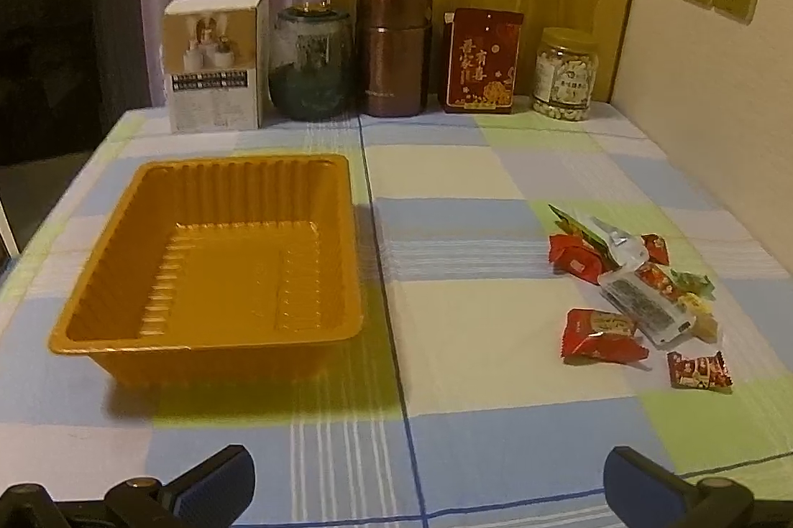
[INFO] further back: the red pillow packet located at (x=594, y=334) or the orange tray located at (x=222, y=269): the orange tray
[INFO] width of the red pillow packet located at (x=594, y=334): 0.038m
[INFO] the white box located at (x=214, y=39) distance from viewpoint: 0.601m
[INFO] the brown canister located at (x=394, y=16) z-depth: 0.665m
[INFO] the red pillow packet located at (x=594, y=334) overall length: 0.057m
